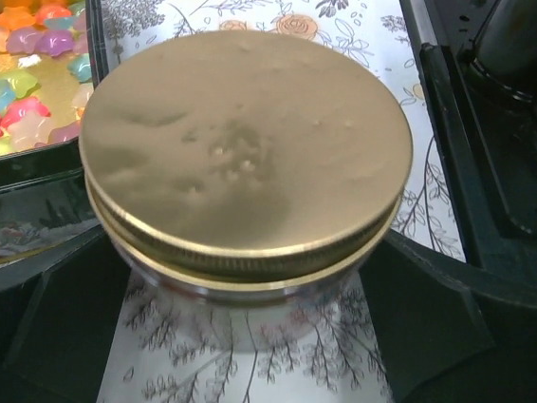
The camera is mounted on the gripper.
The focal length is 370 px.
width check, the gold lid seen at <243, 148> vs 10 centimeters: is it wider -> No
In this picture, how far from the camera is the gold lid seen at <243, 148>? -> 8.6 centimeters
